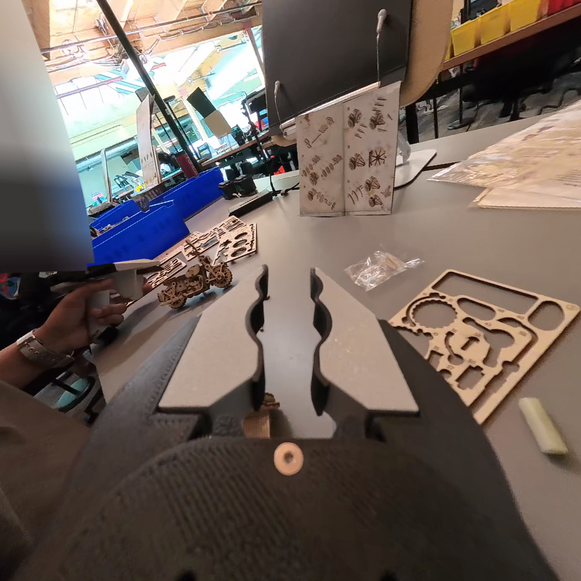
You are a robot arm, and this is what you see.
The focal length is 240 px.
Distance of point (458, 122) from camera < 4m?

yes

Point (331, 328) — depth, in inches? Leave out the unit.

3.5

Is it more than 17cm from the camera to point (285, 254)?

yes

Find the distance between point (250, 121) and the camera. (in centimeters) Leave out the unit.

213.7

